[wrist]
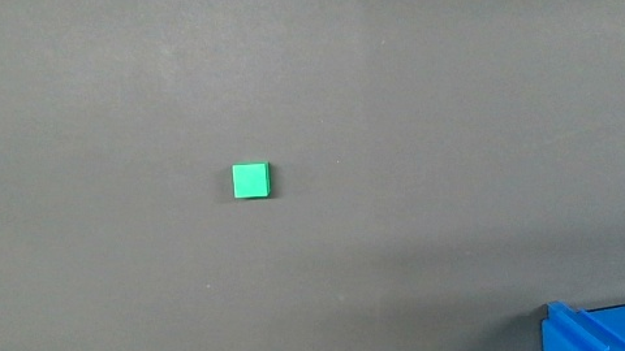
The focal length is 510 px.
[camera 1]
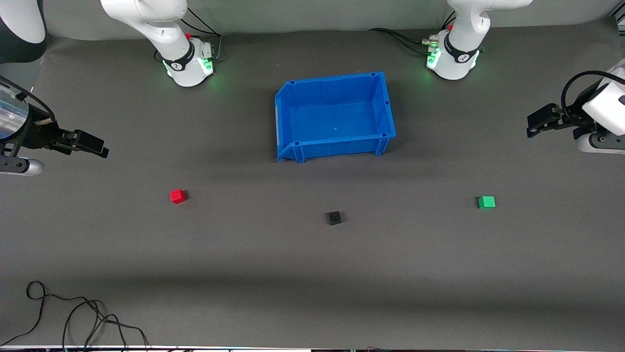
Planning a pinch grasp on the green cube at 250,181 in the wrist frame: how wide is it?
For the green cube at 250,181 in the wrist frame, the width is 4.1 cm.
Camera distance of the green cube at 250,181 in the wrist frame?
Relative to the camera, the green cube at 250,181 in the wrist frame sits at a depth of 54.8 cm.
